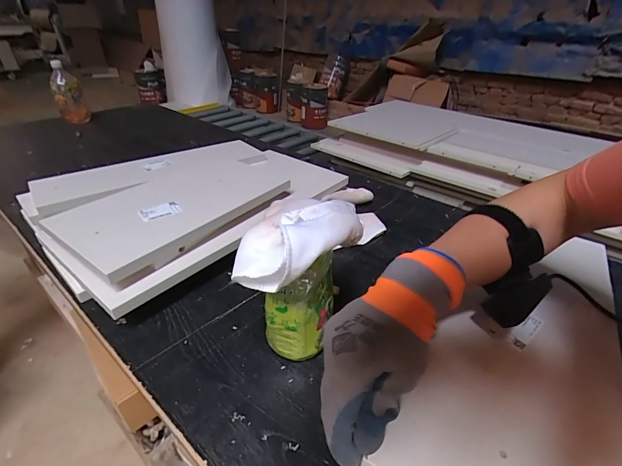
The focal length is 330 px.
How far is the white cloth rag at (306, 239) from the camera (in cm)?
32.9
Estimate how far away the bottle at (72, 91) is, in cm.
107.9
